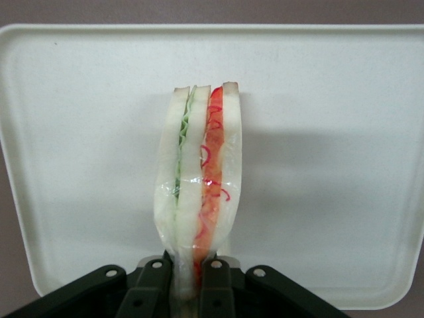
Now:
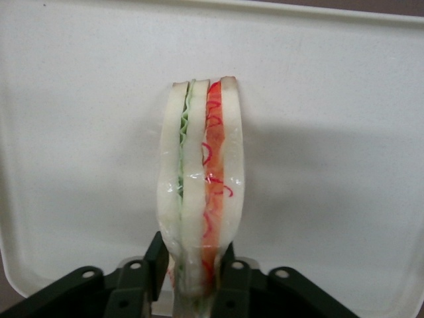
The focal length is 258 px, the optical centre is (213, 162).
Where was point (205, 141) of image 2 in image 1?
[204, 144]
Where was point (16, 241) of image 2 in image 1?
[41, 253]
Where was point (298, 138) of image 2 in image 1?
[285, 136]
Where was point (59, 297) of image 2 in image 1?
on the gripper
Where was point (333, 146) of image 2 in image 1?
[316, 140]
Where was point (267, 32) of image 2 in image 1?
[248, 48]
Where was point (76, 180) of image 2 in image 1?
[92, 192]
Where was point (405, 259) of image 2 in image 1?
[393, 236]
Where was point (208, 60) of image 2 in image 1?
[199, 76]
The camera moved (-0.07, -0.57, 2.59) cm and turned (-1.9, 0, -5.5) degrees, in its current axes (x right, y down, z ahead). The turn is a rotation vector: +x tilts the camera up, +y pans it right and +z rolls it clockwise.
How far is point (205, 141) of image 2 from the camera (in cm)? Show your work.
Same point in image 1: (204, 144)
Lens distortion: small
Without the rotation = (204, 144) rotated by (1.9, 0, 5.5) degrees = (206, 135)
Shift in y = 135 - 141 = -6 px, too small to triangulate
Depth by eye ≈ 14.0 cm
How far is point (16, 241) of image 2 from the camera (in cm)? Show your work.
Same point in image 1: (41, 253)
Lens distortion: small
Without the rotation = (41, 253) rotated by (1.9, 0, 5.5) degrees = (35, 227)
Shift in x = 35 - 16 = 19 px
Pixels from centre = 35 - 213 = -178 px
Depth = (focal length * move right - pixels from centre * move ahead) / shift = (258 * (-0.07) - (-178) * 2.59) / 19 = (-18.06 - (-461.02)) / 19 = 442.96 / 19 = 23.3 cm
